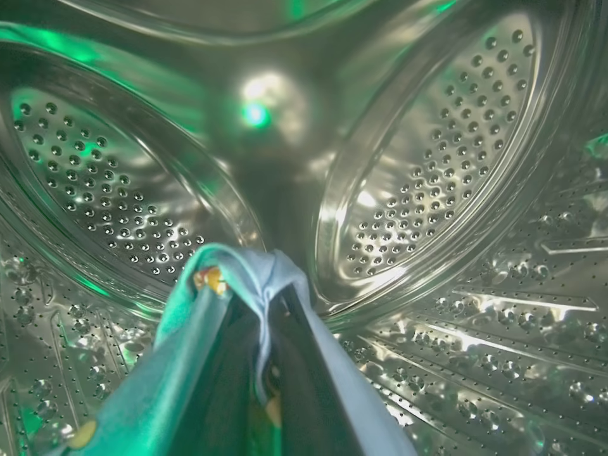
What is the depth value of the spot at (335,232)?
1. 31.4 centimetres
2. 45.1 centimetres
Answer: 1.
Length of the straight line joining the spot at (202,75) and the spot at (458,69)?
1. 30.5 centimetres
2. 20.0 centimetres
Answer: 2.
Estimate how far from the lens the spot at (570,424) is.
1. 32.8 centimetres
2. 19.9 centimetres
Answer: 2.
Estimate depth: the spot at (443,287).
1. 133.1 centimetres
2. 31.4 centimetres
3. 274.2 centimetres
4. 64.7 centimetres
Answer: 2.
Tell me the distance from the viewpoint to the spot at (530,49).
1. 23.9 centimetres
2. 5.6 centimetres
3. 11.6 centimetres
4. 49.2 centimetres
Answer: 1.
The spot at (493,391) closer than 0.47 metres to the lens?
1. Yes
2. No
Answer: 1.
